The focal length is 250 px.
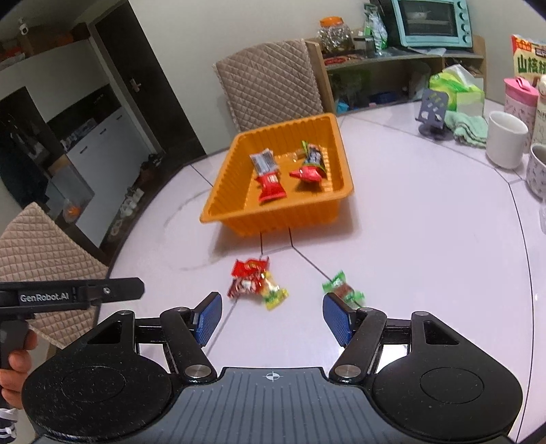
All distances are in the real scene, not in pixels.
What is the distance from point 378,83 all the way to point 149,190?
7.580 feet

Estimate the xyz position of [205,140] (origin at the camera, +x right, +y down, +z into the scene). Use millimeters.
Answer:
(-417, -591, 1464)

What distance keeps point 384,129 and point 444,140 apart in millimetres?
140

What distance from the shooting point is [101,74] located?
6.530ft

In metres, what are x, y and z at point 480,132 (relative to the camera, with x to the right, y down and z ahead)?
(0.422, -0.210, 0.356)

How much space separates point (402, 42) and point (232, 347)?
1279 mm

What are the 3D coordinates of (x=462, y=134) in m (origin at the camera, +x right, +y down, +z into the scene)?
(0.371, -0.198, 0.366)

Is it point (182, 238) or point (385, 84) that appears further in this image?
point (385, 84)

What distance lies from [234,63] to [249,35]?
25.8 cm

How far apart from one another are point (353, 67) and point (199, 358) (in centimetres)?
151.8

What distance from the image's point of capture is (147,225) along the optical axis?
53.4 cm

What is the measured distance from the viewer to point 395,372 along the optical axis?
0.173 ft

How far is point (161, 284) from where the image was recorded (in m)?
0.390

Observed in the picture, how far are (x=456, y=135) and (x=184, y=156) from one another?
280.5cm

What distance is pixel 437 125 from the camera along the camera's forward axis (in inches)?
15.29

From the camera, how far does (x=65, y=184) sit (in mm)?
1710

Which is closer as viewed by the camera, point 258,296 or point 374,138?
point 258,296

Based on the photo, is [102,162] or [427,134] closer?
[427,134]

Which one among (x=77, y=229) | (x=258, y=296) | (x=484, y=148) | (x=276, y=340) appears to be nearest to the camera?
(x=276, y=340)

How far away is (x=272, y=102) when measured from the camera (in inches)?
42.44

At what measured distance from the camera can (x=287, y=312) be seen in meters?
0.293

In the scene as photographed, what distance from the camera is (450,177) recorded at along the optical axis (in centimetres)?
34.4

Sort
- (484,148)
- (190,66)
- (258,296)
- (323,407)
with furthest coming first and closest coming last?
(190,66), (484,148), (258,296), (323,407)
